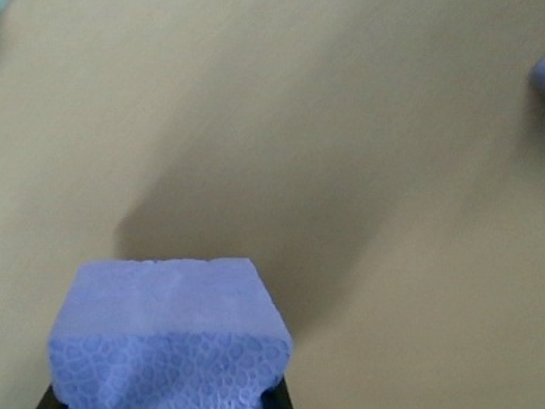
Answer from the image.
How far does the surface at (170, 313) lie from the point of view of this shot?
The surface at (170, 313) sits about 143 mm away.
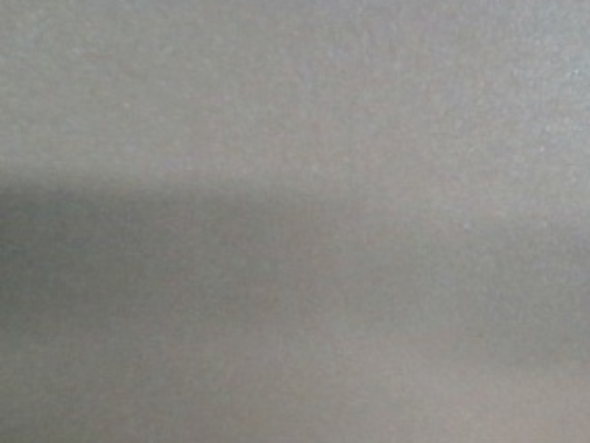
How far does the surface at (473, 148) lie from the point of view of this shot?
The surface at (473, 148) sits about 163 mm away.
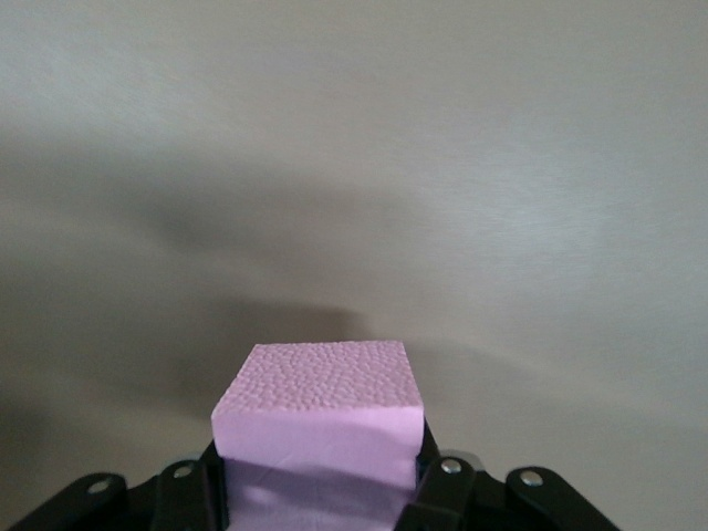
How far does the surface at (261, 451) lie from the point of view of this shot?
The surface at (261, 451) sits about 113 mm away.
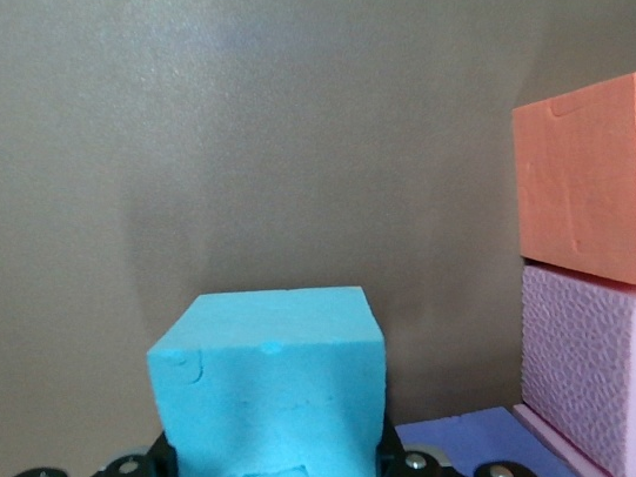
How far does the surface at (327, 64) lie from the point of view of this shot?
The surface at (327, 64) sits about 173 mm away.
